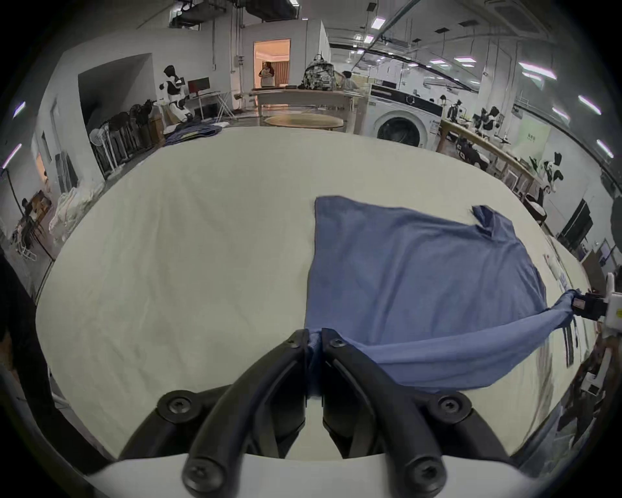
**Question:** Camera-to-point column 243, row 191 range (mm)? Answer in JSON.
**Answer:** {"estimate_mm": 355}

**Question:** I want to know how far point column 347, row 259 is from the camera. Report lengths in mm. Answer in JSON.
**Answer:** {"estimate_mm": 267}

**Question:** Work out how far point column 175, row 278 is from the camera's viewpoint. Report lengths in mm. Answer in JSON.
**Answer:** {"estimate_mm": 219}

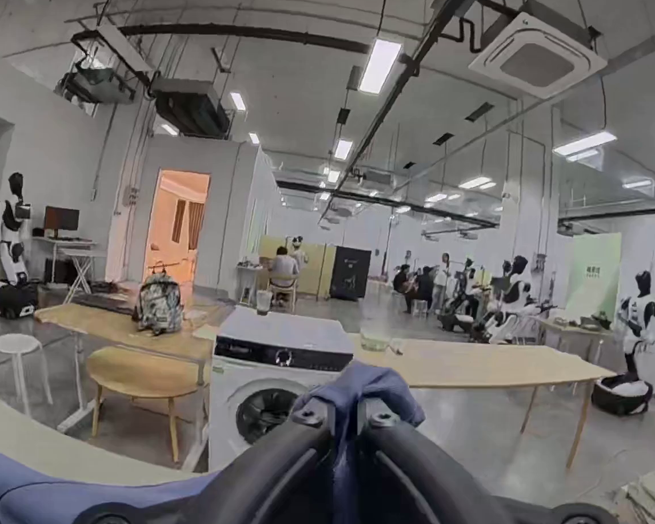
**Question:** Camera-to-point column 361, row 279 range (mm)? Answer in JSON.
**Answer:** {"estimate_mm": 7847}

**Question:** I want to know how far point column 174, row 427 is from the camera. Report lengths in mm. Answer in JSON.
**Answer:** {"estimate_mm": 1432}

**Question:** Work out how far point column 150, row 484 is from the camera's viewpoint. Report lengths in mm. Answer in JSON.
**Answer:** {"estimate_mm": 653}

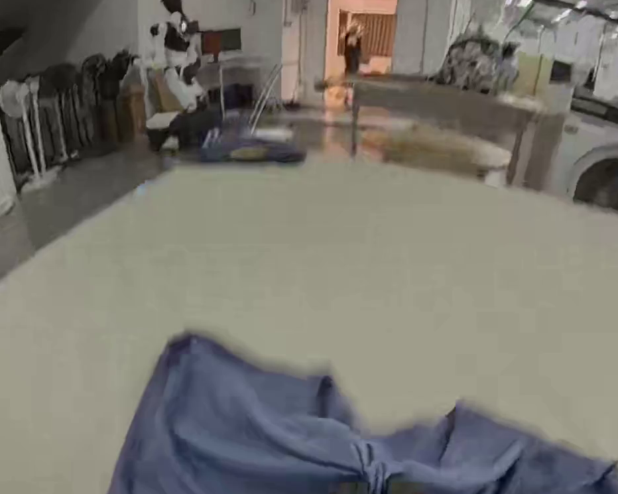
**Question:** Camera-to-point column 119, row 330 range (mm)? Answer in JSON.
**Answer:** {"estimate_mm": 394}

**Question:** I want to know how far point column 356, row 116 is from the camera. Report lengths in mm. Answer in JSON.
**Answer:** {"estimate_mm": 1719}

**Question:** Work out how far point column 83, row 89 is from the camera's viewpoint. Report lengths in mm. Answer in JSON.
**Answer:** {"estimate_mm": 3768}

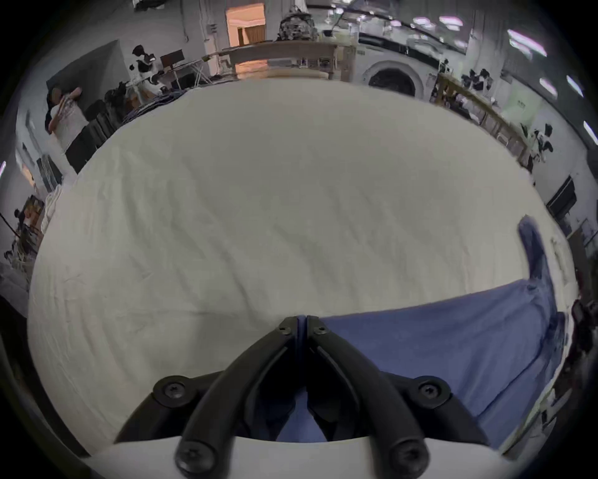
**Question:** Camera-to-point column 304, row 145 range (mm)? Answer in JSON.
**Answer:** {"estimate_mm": 233}

**Question:** I want to know how far point column 423, row 133 is from the camera. Report lengths in mm. Answer in JSON.
**Answer:** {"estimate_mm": 299}

**Question:** Work out how far point column 365, row 96 is from the camera's viewpoint. Report lengths in mm. Answer in JSON.
**Answer:** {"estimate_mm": 402}

